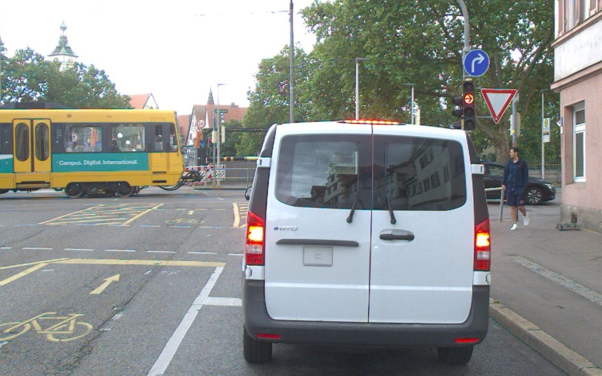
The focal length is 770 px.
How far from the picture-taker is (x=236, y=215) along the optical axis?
2165 cm

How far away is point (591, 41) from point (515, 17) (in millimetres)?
27509

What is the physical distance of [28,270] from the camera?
11.0m

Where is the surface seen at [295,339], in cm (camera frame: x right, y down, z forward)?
(-4, 100, 534)

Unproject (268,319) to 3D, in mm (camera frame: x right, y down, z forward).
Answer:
(-230, 883, 5452)

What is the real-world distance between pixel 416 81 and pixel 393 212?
38315mm

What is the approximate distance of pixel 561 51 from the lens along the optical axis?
62.4 ft

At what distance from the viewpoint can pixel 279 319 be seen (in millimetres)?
5459

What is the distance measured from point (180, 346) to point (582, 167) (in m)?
14.5

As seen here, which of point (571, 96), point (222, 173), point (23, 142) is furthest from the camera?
point (222, 173)

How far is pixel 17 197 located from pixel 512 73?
33.3m

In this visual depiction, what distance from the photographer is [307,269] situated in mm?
5399

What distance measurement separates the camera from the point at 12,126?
3292 cm

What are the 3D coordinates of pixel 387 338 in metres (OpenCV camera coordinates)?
(0.61, 1.00, 5.36)

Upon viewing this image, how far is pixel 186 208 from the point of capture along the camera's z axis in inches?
971

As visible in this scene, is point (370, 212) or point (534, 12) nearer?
point (370, 212)

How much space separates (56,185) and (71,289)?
23003 mm

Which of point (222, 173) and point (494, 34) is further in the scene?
point (222, 173)

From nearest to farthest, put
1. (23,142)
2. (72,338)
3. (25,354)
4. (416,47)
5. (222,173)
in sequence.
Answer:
(25,354) < (72,338) < (23,142) < (416,47) < (222,173)

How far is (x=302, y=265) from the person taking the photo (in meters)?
5.41

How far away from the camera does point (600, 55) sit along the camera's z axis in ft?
52.8

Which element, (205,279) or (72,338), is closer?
(72,338)

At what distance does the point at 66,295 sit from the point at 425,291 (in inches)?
205
